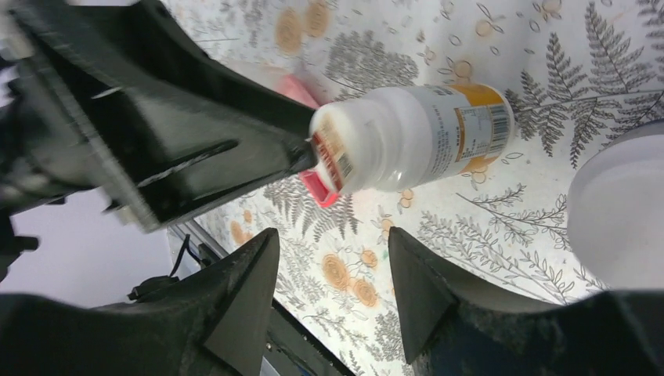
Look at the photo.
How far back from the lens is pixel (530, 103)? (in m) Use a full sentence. In camera coordinates, pixel (530, 103) has a depth of 0.184 meters.
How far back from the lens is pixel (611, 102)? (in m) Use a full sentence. In camera coordinates, pixel (611, 102) has a depth of 0.159 meters.
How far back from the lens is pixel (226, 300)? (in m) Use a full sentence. In camera coordinates, pixel (226, 300) has a depth of 0.080 meters.
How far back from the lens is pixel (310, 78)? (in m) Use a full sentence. In camera coordinates, pixel (310, 78) has a depth of 0.307 meters.
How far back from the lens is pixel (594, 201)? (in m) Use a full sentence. In camera coordinates, pixel (594, 201) has a depth of 0.100 meters.
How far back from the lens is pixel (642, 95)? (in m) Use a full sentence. In camera coordinates, pixel (642, 95) has a depth of 0.151 meters.
